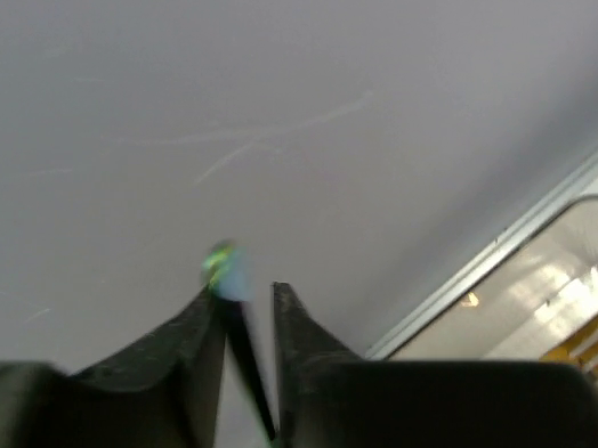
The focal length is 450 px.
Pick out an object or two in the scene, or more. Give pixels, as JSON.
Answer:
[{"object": "thin dark utensil", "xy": [241, 344]}]

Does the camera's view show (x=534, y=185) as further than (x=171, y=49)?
Yes

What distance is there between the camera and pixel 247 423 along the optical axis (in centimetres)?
27.6

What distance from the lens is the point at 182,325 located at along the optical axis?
0.375 ft

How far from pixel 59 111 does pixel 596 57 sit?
0.249 metres

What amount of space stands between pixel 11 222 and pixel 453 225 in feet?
0.726

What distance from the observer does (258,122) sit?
0.175 meters

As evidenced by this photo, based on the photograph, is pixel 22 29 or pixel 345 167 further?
pixel 345 167

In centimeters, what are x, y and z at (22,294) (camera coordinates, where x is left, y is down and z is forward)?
(11.2, 2.9, 17.2)

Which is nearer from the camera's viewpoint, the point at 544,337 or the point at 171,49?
the point at 171,49

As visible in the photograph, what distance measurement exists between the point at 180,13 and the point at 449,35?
11.1 centimetres

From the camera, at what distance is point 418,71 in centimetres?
19.5

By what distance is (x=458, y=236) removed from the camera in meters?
0.268

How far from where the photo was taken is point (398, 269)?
0.266 metres

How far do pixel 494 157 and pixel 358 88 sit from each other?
0.336ft

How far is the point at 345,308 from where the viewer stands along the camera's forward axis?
269 millimetres

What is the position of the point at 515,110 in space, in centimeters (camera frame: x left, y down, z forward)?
(-10.8, -5.7, 23.4)

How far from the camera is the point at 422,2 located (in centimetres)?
17.7
